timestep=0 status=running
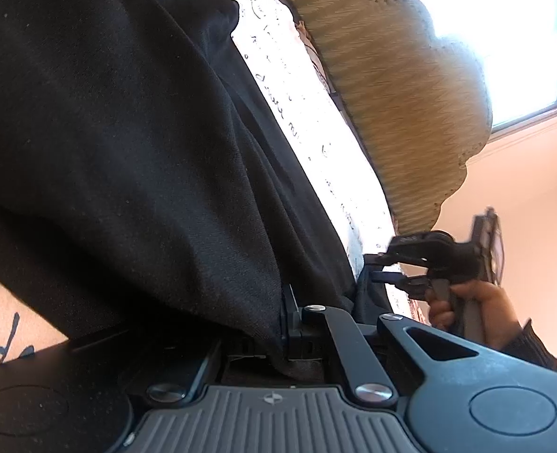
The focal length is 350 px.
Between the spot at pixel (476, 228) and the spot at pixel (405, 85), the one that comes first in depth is the spot at pixel (476, 228).
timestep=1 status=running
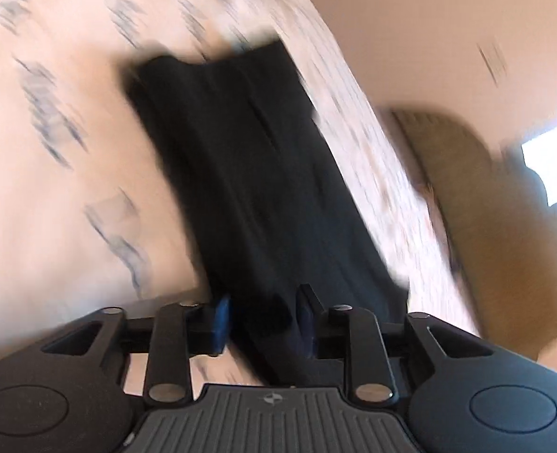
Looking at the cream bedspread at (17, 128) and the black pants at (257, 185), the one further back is the black pants.
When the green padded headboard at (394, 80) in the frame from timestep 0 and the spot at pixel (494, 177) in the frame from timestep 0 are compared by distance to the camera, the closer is the green padded headboard at (394, 80) in the frame from timestep 0.
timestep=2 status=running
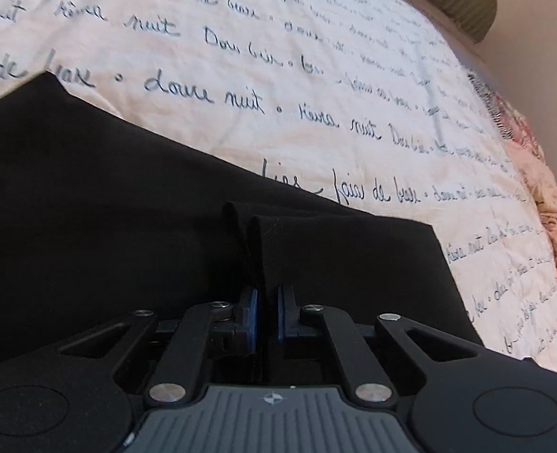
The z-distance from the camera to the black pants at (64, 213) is 0.14 metres.
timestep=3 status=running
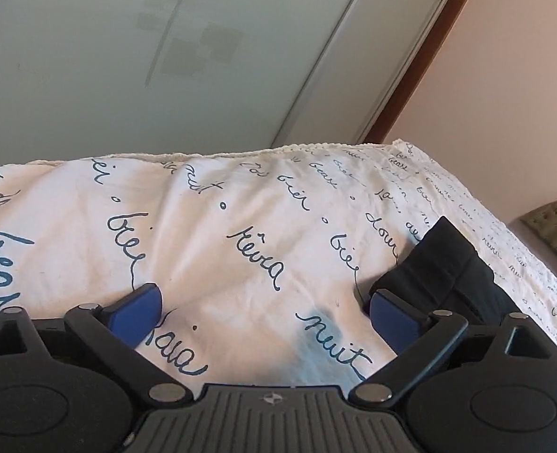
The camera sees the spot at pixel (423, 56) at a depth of 1.34 metres.
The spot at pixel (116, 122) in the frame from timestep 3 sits 0.54 metres from the camera.
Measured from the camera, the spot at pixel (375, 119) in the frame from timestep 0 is 1.66 metres away.
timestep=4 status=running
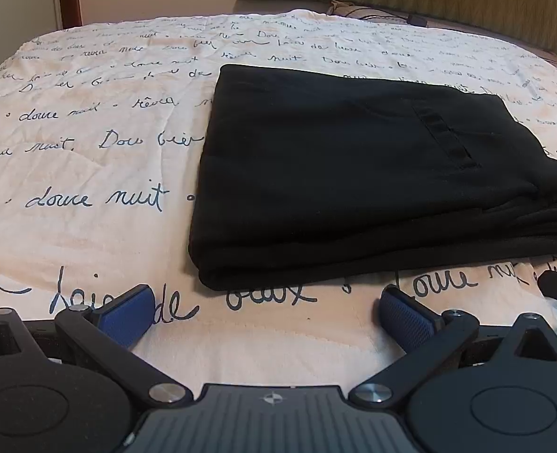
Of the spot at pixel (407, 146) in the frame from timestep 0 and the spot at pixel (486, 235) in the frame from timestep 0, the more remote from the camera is the spot at pixel (407, 146) in the frame from timestep 0.
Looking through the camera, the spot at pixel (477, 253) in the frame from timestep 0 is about 0.34 metres away.
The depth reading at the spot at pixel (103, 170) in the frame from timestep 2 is 0.16 metres.
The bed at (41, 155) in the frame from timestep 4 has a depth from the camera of 0.21 metres.
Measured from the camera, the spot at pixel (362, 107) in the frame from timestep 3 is 1.31 metres away.
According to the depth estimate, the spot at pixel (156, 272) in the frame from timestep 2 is 0.16 metres from the camera.
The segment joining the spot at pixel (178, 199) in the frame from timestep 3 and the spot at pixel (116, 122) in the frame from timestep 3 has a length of 0.45 metres.
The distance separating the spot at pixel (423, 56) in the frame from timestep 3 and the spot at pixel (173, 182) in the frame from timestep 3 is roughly 1.54 metres.
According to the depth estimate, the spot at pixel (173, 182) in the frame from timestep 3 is 0.20 metres from the camera.
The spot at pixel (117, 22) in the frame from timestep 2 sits 0.20 metres from the camera.
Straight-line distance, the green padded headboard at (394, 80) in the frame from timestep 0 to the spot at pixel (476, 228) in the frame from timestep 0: 1.37 metres.
